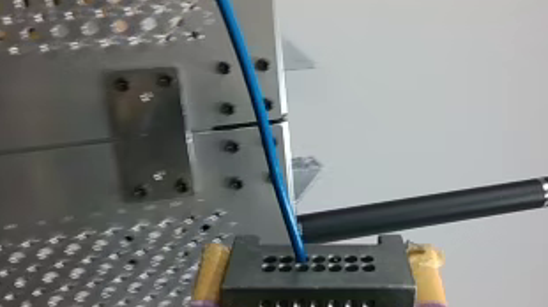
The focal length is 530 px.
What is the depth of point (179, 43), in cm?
39.1
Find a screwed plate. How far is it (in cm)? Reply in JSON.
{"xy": [149, 134], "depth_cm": 39.8}
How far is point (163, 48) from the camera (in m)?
0.390
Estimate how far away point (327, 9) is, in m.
0.437
